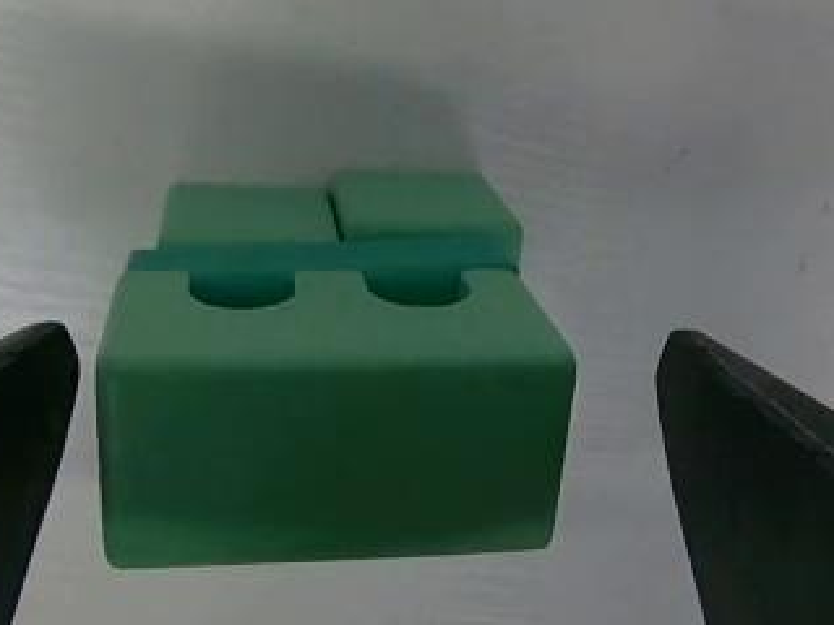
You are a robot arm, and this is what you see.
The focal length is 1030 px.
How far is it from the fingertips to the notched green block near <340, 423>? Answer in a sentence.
Distance from the claw tips to the notched green block near <340, 423> is estimated at 2.4 centimeters.
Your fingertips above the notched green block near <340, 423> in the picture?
Yes.
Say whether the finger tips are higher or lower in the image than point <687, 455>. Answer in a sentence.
The finger tips are higher in the image.
